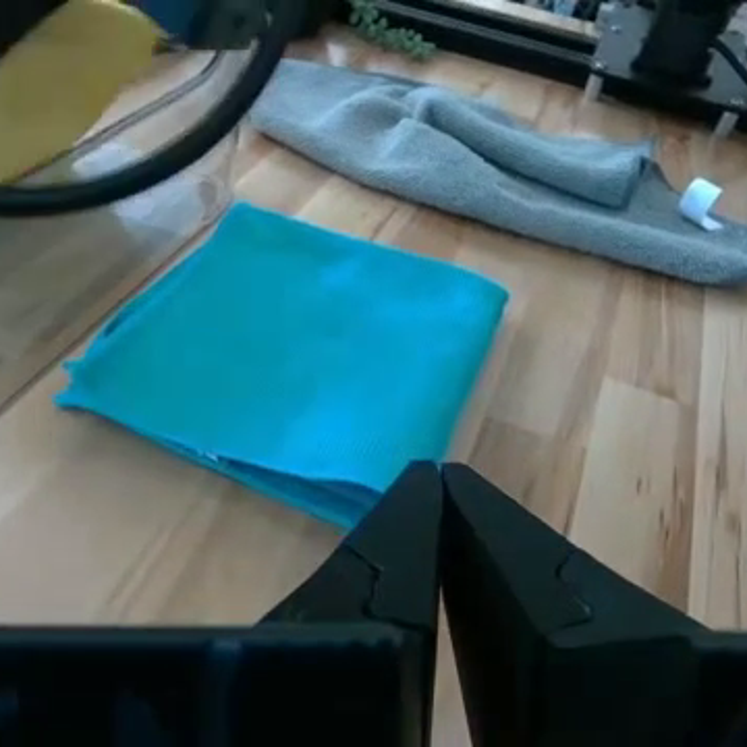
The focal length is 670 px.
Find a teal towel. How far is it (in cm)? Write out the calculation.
Pixel: (289, 360)
Endpoints: (150, 287), (454, 421)
Apparent size = sqrt((454 - 150)^2 + (421 - 287)^2) = 332 px
Actual size: about 13.9 cm
Depth = focal length * actual size / apparent size = 670 * 13.9 / 332 = 28.1 cm
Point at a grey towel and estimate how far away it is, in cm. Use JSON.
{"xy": [418, 142], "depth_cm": 39.8}
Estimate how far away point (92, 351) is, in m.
0.247
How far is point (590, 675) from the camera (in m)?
0.049
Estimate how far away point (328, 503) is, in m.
0.231
